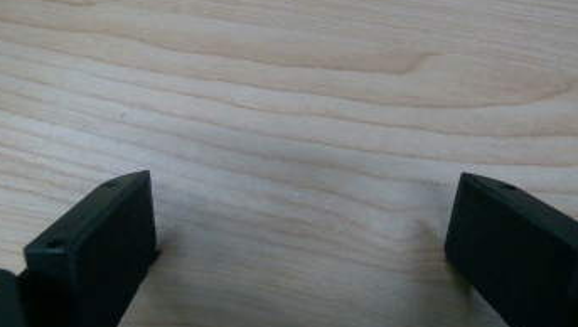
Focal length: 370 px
What's the camera depth reading for the surface at (410, 181) in centimetres? Format: JSON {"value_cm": 11.2}
how far away is the surface at (486, 112) from the camera in this shot
Use centimetres. Format: JSON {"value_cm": 12.7}
how far away is the surface at (96, 10) from the surface at (410, 181)
Use centimetres. Format: JSON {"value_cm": 13.5}
At what distance from the camera does the surface at (164, 34) appear in centimetres? Format: JSON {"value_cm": 13.9}
Which is nearer in depth, the surface at (96, 10) or the surface at (460, 295)? Format: JSON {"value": "surface at (460, 295)"}
Find out if the surface at (211, 9) is farther than 10 cm from the camera
Format: JSON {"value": true}
dist the surface at (470, 184) to the surface at (460, 295) in centimetres? Format: JSON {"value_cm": 3.3}
For this image, is the surface at (470, 184) less than 5.6 cm away from the camera? Format: JSON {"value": false}
